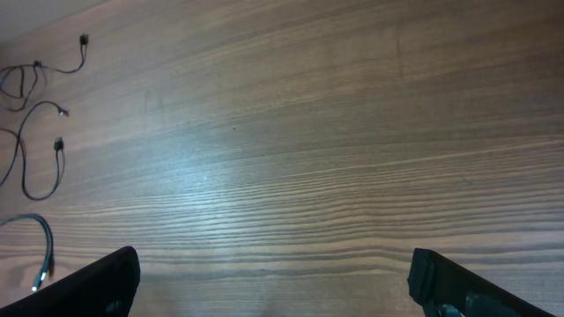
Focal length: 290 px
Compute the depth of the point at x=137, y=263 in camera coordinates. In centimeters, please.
Roughly 9.4cm from the viewpoint.
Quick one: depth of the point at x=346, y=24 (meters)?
It's 0.479m away.
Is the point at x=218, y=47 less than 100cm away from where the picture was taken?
Yes.
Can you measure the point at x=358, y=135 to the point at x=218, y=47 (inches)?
Around 12.7in.
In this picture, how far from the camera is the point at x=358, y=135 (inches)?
That's 16.9in.
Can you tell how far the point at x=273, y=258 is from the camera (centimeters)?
Around 42.6cm.
